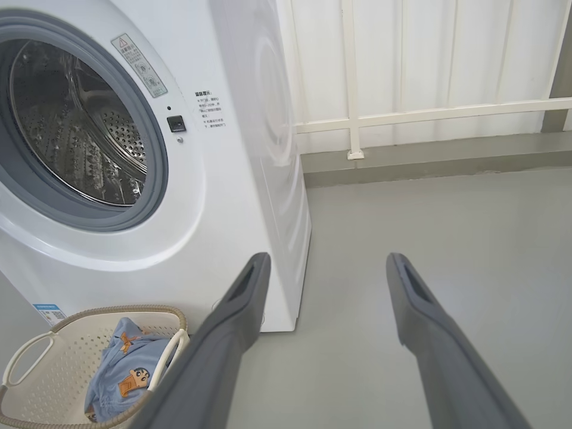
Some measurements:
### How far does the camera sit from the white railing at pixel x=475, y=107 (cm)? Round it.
That's 100 cm.

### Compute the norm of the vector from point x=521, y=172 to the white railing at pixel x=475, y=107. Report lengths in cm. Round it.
Estimated: 30 cm.

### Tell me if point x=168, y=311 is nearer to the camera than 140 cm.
yes

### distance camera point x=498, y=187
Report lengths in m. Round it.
Roughly 0.94 m.

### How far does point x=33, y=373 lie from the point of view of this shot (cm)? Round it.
Looks like 53 cm.

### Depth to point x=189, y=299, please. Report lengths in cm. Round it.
Maybe 58 cm.

